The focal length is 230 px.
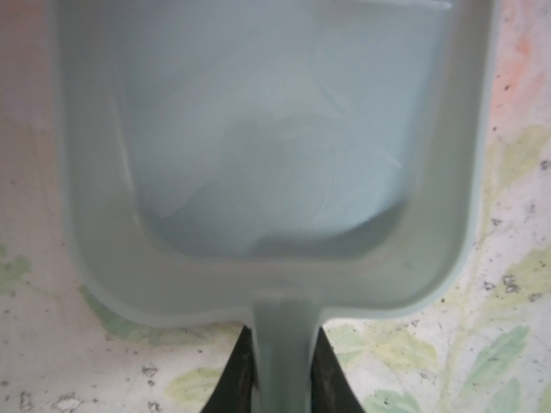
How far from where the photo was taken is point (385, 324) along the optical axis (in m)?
0.109

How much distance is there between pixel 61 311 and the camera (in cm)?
9.5

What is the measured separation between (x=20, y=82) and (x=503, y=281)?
0.205 m

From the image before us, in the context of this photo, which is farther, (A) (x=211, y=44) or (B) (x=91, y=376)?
(B) (x=91, y=376)

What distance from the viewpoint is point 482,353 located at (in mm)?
119

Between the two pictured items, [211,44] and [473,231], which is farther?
[473,231]

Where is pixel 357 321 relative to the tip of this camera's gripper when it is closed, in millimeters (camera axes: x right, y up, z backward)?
(36, -1, -12)

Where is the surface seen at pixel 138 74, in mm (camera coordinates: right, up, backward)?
(-45, 40, -76)

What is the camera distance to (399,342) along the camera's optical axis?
112 millimetres

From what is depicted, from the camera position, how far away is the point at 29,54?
0.240ft

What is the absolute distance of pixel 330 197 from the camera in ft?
0.297

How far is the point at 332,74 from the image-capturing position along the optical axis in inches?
3.14

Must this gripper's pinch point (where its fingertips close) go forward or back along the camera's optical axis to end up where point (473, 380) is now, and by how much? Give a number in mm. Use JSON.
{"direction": "forward", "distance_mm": 27}

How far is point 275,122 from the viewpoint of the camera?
8.3 cm

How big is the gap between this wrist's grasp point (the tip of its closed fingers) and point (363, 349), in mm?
46

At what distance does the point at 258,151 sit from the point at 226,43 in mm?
34

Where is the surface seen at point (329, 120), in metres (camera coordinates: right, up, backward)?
(0.020, 0.030, -0.084)

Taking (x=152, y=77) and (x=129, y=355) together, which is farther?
(x=129, y=355)

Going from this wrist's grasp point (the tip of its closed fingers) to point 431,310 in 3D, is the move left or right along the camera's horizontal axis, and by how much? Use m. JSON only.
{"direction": "right", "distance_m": 0.072}

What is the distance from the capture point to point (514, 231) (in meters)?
0.102

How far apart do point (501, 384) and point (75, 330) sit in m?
0.210

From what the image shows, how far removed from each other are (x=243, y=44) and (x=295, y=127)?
30 millimetres

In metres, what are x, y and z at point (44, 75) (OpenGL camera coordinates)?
(-0.073, 0.039, -0.075)

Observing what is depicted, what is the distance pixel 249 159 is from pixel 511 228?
0.395ft

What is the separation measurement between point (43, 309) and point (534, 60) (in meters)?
0.210
